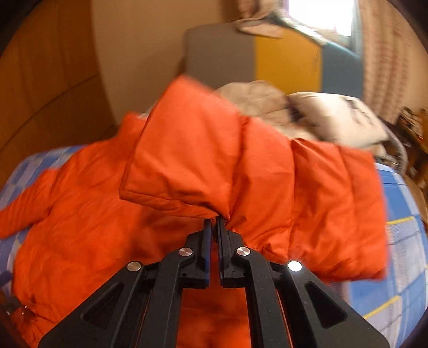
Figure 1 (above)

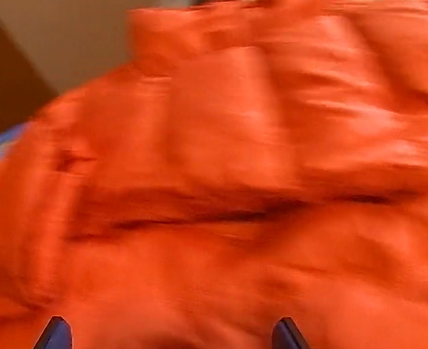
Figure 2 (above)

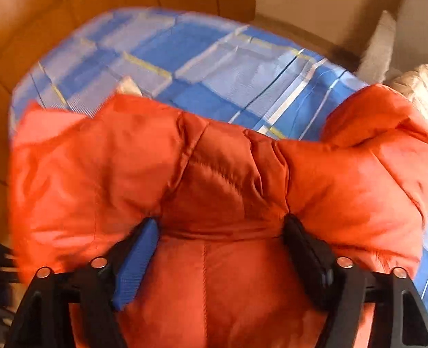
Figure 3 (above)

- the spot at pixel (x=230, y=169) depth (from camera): 11 centimetres
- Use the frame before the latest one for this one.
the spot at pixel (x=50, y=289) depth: 18 centimetres
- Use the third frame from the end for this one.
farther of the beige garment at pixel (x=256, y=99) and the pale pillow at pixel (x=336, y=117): the beige garment
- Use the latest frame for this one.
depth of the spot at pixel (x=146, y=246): 9 centimetres
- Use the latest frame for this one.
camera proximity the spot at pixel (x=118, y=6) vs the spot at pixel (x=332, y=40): the spot at pixel (x=118, y=6)
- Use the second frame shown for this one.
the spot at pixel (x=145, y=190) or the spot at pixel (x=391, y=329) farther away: the spot at pixel (x=145, y=190)
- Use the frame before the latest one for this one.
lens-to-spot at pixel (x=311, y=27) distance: 23 centimetres
